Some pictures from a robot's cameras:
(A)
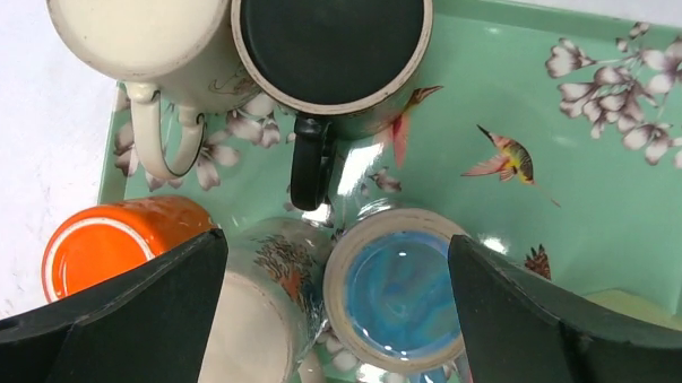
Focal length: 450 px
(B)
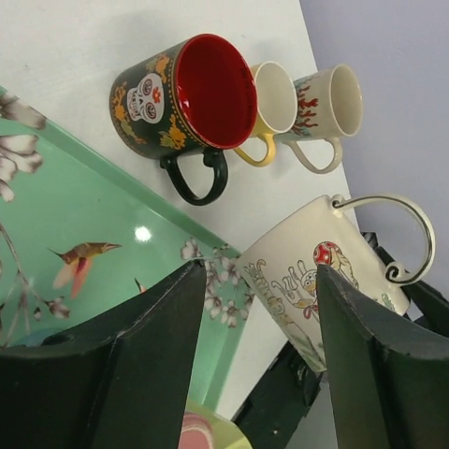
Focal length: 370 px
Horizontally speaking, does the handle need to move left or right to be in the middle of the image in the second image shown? left
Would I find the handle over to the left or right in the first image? left
